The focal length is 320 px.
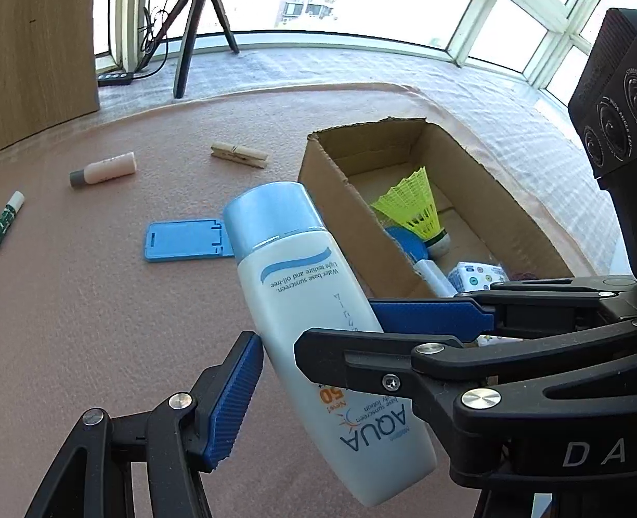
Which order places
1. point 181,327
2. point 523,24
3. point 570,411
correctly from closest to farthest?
point 570,411, point 181,327, point 523,24

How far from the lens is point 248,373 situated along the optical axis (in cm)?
10.3

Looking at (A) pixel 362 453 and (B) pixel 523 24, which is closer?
(A) pixel 362 453

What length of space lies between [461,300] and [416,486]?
0.508ft

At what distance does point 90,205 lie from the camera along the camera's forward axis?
9.47 inches

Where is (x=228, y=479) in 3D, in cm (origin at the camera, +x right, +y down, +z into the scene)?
(-5.8, 13.5, 15.8)

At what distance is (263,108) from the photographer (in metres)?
0.378

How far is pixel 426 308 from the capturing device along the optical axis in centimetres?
12.4

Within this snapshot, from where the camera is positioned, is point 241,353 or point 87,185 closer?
point 241,353

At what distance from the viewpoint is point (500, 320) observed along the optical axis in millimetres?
115

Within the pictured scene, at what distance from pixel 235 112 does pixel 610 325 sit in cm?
40.7

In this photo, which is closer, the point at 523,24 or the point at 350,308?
the point at 350,308

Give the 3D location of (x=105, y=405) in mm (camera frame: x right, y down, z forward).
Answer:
(-143, 96, 161)

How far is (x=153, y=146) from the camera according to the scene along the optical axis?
0.298 m

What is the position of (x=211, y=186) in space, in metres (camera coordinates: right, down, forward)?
(-0.101, -0.067, 0.285)

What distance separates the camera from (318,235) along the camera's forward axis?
5.11 inches

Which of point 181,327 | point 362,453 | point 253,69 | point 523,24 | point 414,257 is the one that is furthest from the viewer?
point 523,24

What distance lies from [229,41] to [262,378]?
522mm

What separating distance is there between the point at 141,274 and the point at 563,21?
1.712 metres

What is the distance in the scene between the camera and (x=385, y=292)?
24.3 cm

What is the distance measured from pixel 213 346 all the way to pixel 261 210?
0.120 m

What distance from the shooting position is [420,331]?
4.95 inches

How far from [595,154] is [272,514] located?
253 mm
